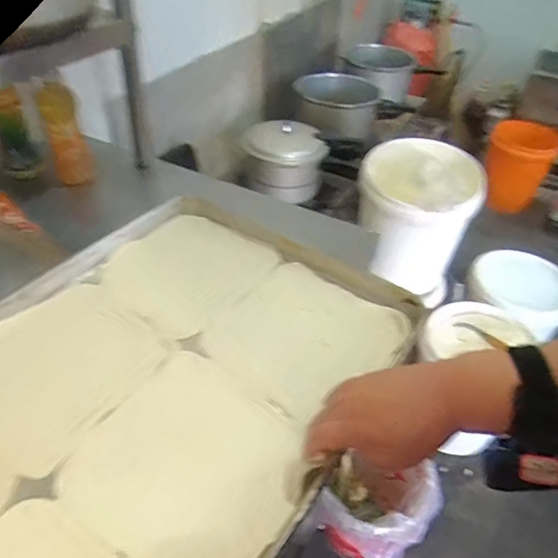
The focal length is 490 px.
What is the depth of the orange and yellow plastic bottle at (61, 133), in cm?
94.9
